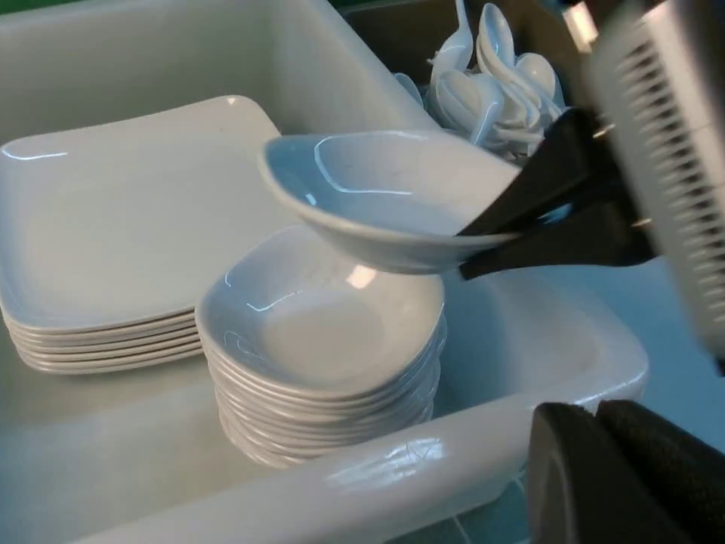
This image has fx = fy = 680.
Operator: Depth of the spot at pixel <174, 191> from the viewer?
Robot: 53.7 centimeters
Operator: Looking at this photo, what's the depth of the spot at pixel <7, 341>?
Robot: 50.3 centimeters
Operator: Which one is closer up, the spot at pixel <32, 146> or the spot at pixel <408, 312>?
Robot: The spot at pixel <408, 312>
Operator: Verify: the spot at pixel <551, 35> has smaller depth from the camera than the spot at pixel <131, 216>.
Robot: No
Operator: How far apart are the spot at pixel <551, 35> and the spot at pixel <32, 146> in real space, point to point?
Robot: 49.9 centimeters
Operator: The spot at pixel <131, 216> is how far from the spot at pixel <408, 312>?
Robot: 24.7 centimeters
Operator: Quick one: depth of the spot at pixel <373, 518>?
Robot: 27.3 centimeters
